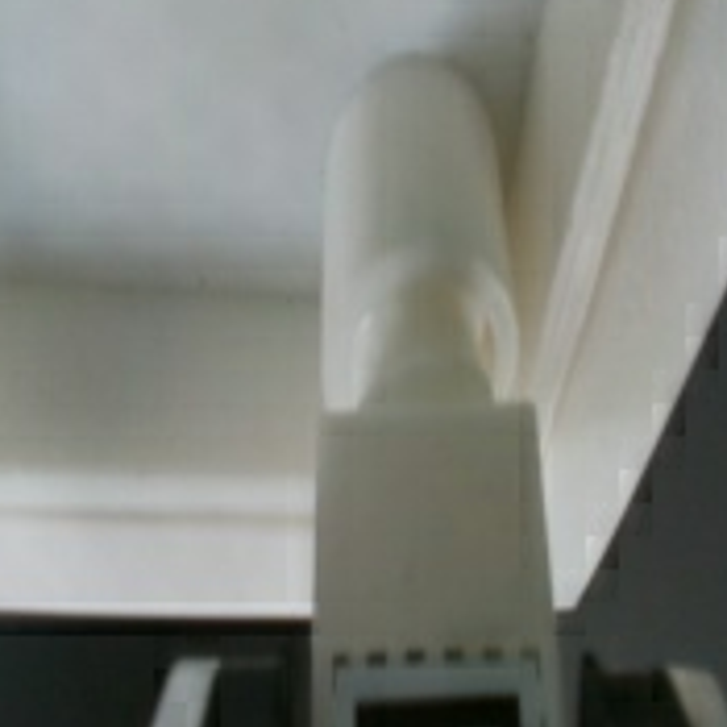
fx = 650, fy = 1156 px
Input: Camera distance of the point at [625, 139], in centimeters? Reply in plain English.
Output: The distance between the lens and the point at [625, 139] is 8.9 centimeters.
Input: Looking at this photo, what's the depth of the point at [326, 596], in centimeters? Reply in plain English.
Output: Looking through the camera, the point at [326, 596] is about 7.7 centimeters away.
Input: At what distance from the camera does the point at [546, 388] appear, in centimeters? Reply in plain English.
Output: Measured from the camera, the point at [546, 388] is 11.3 centimeters away.
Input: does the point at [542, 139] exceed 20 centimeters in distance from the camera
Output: no
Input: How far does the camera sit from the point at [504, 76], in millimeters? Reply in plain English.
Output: The range from the camera to the point at [504, 76] is 111 millimeters.
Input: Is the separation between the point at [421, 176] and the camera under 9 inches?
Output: yes
